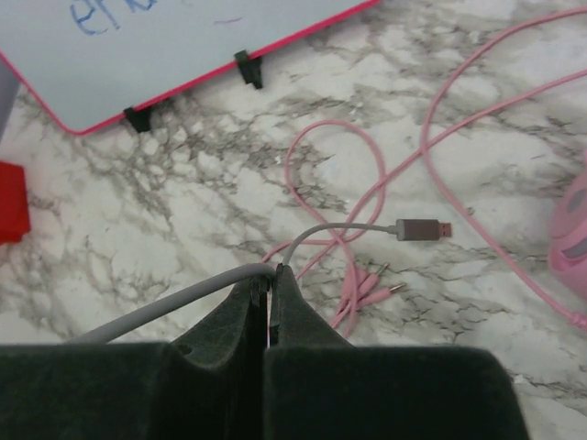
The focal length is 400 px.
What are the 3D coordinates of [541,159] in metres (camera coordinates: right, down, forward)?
(0.194, -0.048, 0.313)

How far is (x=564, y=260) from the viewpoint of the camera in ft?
0.820

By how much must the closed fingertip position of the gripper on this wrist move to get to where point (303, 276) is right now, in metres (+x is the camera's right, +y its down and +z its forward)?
(0.017, 0.034, 0.232)

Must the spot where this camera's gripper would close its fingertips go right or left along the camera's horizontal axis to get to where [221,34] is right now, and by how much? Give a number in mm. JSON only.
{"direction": "left", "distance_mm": 62}

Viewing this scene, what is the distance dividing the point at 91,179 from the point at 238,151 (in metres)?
0.222

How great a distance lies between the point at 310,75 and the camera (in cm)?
40.0

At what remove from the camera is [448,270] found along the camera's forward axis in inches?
13.03

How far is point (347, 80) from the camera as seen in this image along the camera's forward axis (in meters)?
0.384

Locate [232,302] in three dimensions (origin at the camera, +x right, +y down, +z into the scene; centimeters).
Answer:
(-1.6, 2.1, 10.3)

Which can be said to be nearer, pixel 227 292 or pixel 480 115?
pixel 480 115

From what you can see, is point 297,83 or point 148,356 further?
point 297,83

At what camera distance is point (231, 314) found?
9.3cm

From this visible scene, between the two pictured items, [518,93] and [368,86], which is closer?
[518,93]

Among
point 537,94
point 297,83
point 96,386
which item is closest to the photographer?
point 96,386

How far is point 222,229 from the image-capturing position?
1.384 feet

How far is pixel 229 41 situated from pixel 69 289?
0.367 m

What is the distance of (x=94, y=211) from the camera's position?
0.501 m

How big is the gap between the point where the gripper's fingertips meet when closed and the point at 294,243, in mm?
231

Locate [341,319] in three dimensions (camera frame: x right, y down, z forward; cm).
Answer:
(4.3, 9.0, 36.0)

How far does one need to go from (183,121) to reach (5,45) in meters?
0.208

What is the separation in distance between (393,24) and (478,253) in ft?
0.730

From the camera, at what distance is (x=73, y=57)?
0.425 metres

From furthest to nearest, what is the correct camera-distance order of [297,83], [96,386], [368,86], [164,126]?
[164,126], [297,83], [368,86], [96,386]

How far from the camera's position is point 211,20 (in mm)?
379

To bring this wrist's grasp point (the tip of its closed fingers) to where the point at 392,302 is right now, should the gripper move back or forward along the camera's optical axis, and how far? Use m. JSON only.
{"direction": "forward", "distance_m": 0.197}

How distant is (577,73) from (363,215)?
19.1 cm

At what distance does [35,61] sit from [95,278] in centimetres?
25.8
